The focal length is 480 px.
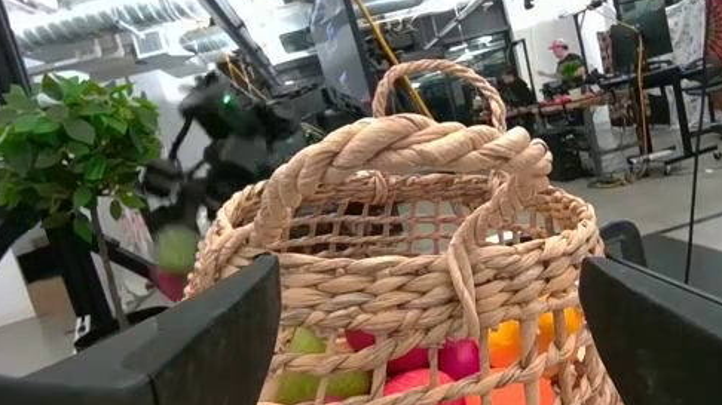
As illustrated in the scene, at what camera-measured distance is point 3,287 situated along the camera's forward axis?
14.646 ft

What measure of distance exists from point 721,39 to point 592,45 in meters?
1.199

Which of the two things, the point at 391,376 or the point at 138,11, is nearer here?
the point at 391,376

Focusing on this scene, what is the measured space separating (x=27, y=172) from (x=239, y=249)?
45.9cm

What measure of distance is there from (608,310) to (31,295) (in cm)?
536.2

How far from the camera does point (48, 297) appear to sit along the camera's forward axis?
4474mm

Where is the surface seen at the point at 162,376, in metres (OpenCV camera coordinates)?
(-0.025, 0.022, 0.063)

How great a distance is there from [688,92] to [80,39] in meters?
6.039

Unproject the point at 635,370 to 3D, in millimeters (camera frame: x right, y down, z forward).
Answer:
(50, 31, 85)

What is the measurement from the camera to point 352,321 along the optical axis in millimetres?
209

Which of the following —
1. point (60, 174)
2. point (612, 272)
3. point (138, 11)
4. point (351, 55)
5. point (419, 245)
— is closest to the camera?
point (612, 272)

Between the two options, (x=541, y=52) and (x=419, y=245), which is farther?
(x=541, y=52)

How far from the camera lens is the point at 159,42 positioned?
505.4cm

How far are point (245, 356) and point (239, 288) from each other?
1.2 cm

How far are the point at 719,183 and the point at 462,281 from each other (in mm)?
4572

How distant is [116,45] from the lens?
195.85 inches

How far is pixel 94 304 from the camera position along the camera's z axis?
2.265 feet

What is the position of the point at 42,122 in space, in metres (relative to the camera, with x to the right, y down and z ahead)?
(-0.354, -0.090, 0.555)

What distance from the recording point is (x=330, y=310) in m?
0.213

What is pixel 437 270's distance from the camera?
0.209 metres

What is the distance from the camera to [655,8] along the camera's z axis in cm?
472.0

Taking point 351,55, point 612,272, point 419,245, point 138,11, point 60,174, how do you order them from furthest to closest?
point 138,11 > point 351,55 > point 60,174 > point 419,245 > point 612,272
